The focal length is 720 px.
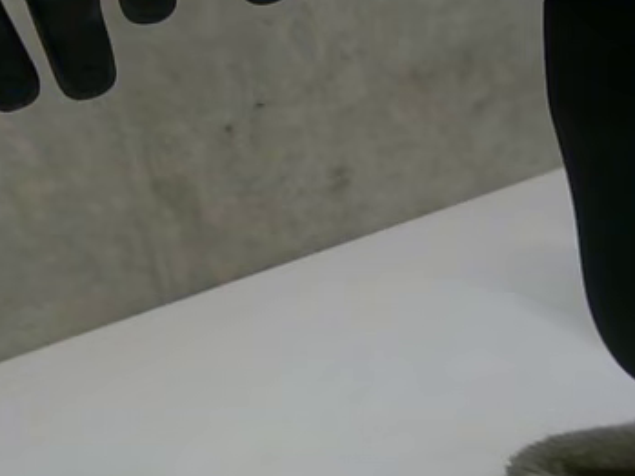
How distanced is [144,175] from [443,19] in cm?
37.4

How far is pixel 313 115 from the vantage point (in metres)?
0.75

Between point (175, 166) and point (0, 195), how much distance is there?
0.527 feet

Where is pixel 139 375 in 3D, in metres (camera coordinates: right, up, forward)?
(-0.144, -0.111, 0.564)

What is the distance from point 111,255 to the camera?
67.1 cm

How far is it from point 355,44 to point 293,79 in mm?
80

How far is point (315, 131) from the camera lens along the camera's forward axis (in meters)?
0.75

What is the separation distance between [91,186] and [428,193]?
1.267ft

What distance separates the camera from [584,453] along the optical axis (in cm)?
32.8

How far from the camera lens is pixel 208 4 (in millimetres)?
669

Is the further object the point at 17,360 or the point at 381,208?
the point at 381,208

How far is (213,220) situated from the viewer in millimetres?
715

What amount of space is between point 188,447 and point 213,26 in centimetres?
40.3

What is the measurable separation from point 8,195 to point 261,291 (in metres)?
0.25

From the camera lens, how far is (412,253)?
2.383 feet

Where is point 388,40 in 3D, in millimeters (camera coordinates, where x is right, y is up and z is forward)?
(74, 209, 772)

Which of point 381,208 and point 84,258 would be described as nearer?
point 84,258

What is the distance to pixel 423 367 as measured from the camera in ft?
1.65

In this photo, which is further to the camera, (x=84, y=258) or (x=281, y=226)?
(x=281, y=226)

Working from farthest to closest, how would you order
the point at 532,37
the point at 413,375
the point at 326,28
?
the point at 532,37 → the point at 326,28 → the point at 413,375

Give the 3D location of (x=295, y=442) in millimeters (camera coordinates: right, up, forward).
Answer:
(-14, -127, 439)

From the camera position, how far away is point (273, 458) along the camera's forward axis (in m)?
0.42

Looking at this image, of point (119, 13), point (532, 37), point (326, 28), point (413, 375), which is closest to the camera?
point (413, 375)
